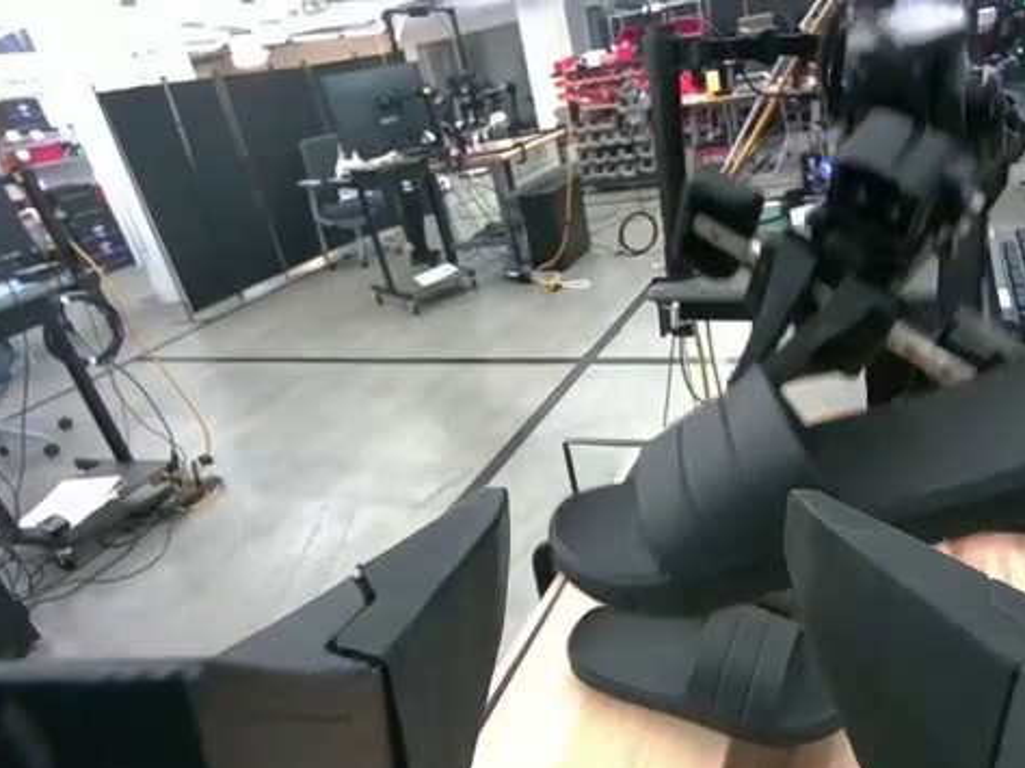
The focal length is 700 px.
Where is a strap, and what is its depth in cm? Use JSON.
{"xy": [749, 639], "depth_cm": 54.9}
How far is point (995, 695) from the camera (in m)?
0.061
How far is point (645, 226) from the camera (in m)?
5.257
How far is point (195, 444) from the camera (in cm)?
337.1
